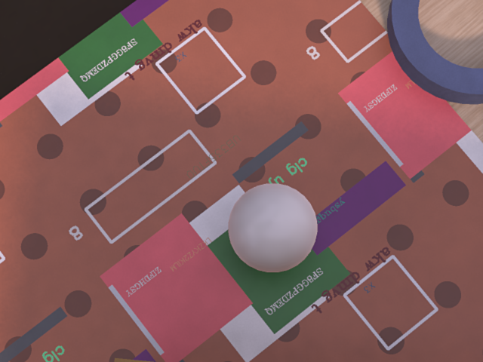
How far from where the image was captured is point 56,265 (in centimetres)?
75.1

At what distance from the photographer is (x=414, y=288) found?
2.456 ft

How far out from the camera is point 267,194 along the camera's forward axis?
0.710m

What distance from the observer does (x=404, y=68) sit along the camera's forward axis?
77.5 centimetres

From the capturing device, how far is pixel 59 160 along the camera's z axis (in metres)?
0.766

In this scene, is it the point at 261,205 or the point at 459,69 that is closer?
the point at 261,205

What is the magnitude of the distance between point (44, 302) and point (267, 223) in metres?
0.161

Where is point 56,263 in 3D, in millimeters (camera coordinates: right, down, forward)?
(-121, 54, 751)

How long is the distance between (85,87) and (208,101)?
0.277 feet

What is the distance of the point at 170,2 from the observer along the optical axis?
0.790m

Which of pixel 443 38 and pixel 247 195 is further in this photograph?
pixel 443 38

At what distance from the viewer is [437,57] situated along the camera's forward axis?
757 mm

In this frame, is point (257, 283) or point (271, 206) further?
point (257, 283)

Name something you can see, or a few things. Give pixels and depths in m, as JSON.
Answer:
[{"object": "ball", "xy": [272, 228], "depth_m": 0.700}]

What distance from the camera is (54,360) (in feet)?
2.421

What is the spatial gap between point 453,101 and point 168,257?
0.219 meters

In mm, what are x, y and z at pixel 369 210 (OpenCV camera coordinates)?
(85, 19, 760)
